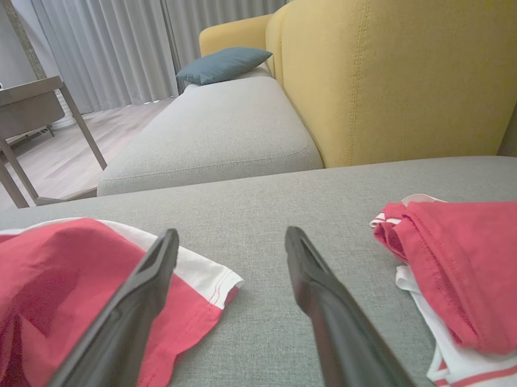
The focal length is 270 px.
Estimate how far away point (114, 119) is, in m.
3.08
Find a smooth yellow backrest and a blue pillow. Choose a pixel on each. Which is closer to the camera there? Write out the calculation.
Smooth yellow backrest: pixel (403, 73), depth ≈ 41.9 cm
Blue pillow: pixel (223, 65), depth ≈ 153.4 cm
Compare the depths: 41.9 < 153.4
Answer: smooth yellow backrest
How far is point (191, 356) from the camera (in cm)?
19.3
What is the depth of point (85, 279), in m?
0.21
